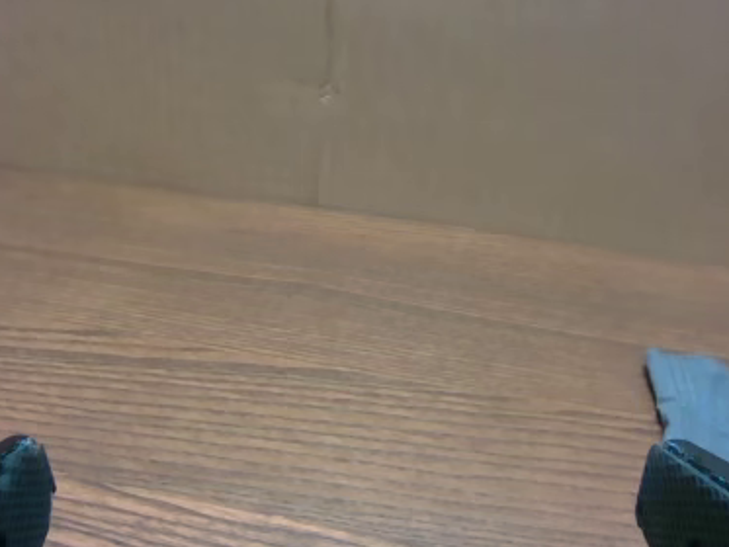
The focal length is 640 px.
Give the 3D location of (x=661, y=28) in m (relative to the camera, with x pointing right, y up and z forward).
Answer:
(0.246, 0.204, 0.521)

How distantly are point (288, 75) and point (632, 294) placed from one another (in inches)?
14.14

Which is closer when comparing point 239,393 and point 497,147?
point 239,393

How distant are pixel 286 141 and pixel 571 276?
0.29m

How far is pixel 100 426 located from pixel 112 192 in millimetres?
337

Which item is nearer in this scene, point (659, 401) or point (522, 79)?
point (659, 401)

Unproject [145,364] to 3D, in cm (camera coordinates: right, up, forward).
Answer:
(-13.8, -5.7, 39.8)

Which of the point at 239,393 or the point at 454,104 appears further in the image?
the point at 454,104

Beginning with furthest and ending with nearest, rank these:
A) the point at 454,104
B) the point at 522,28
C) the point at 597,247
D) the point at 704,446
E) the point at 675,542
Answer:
the point at 597,247, the point at 454,104, the point at 522,28, the point at 704,446, the point at 675,542

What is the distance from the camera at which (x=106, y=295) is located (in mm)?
463

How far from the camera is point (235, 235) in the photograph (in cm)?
56.7

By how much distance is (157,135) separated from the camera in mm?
619

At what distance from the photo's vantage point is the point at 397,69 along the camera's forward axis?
0.56 meters

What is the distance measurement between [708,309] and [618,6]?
0.26 meters

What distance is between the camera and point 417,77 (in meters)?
0.56

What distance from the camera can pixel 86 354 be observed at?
40.1cm

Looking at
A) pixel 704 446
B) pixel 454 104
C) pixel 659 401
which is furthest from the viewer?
pixel 454 104

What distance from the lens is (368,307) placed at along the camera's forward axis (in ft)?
1.60

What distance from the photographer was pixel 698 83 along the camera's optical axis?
1.767 ft

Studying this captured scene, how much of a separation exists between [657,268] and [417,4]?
1.071 ft

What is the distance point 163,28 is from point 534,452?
0.47m

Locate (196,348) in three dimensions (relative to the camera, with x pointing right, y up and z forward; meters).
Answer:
(-0.111, -0.049, 0.418)

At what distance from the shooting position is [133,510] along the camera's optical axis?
0.30 metres
